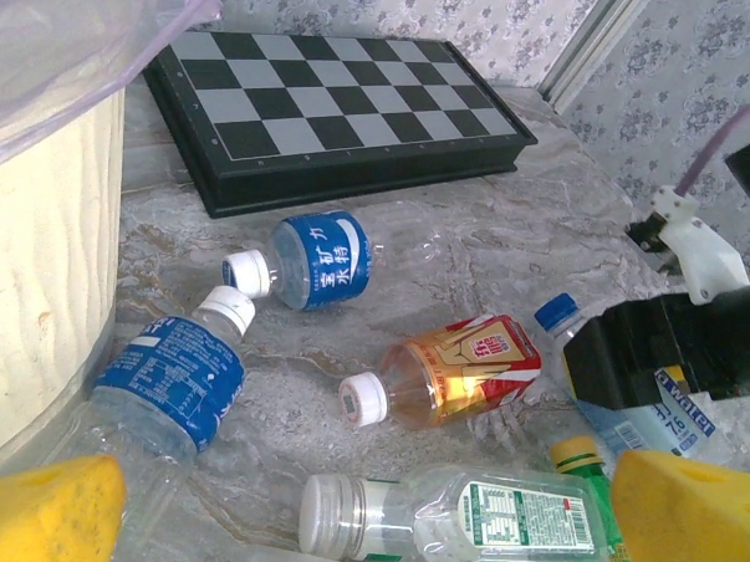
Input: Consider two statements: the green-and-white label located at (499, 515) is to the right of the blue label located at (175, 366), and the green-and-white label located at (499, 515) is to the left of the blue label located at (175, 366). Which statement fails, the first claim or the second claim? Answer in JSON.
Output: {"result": "the second claim"}
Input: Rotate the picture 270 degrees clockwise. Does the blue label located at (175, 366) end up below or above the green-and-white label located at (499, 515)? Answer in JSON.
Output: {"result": "below"}
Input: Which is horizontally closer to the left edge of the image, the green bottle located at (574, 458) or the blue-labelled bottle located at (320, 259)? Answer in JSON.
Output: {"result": "the blue-labelled bottle"}
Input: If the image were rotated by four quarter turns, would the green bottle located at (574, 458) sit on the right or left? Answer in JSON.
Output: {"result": "right"}
